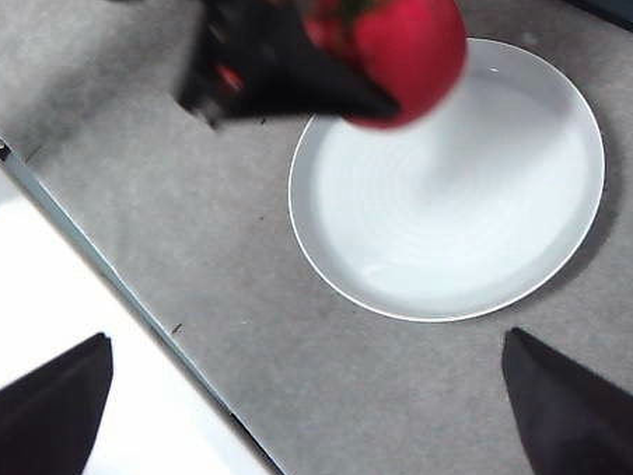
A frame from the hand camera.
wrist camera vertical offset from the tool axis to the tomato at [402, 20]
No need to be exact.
Measured in the wrist cam image, the tomato at [402, 20]'s vertical distance from the end effector's aim line is 5cm up.
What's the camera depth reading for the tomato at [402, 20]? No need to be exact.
The scene depth at the tomato at [402, 20] is 27cm.
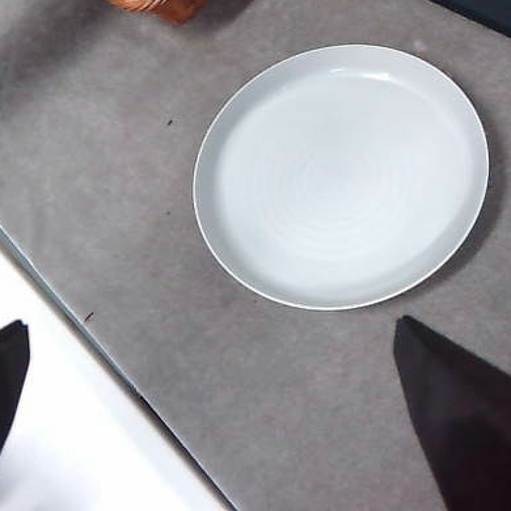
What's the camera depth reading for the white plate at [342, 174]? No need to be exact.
The scene depth at the white plate is 39cm.
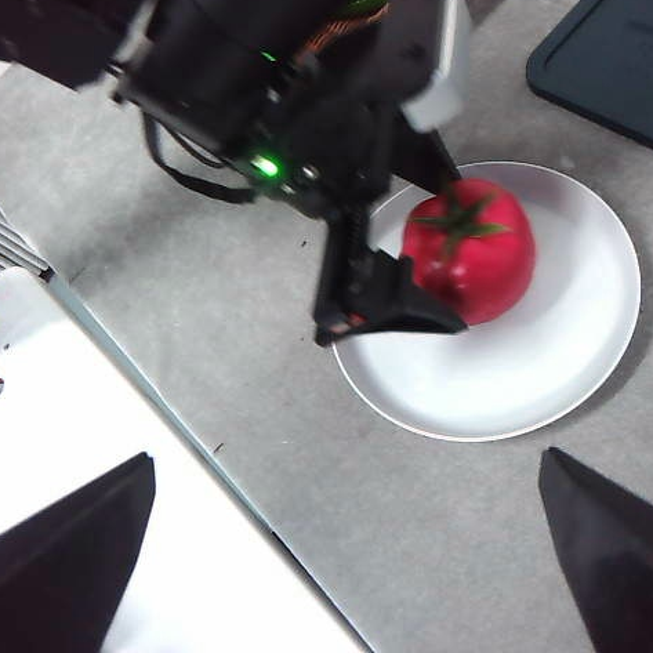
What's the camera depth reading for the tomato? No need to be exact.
The scene depth at the tomato is 34cm.
